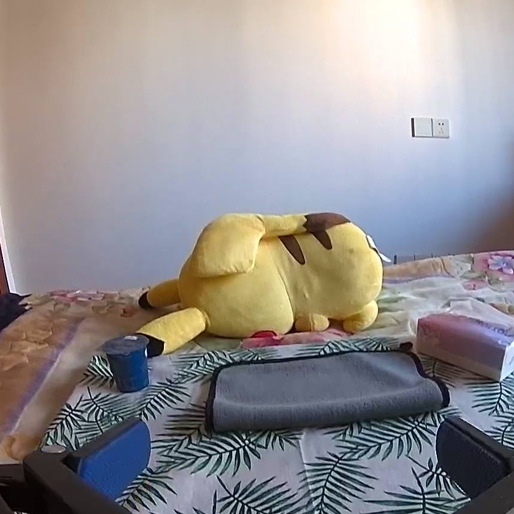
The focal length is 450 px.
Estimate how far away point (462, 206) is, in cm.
179.0
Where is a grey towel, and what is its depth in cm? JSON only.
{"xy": [323, 391], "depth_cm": 55.4}
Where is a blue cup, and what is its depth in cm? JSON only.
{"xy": [127, 358], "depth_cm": 56.4}
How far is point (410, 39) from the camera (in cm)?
153.5
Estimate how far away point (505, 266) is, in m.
1.066
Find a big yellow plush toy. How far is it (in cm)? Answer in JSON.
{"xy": [257, 272], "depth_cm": 76.8}
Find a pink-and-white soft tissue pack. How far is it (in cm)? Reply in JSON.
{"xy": [483, 347], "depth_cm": 57.6}
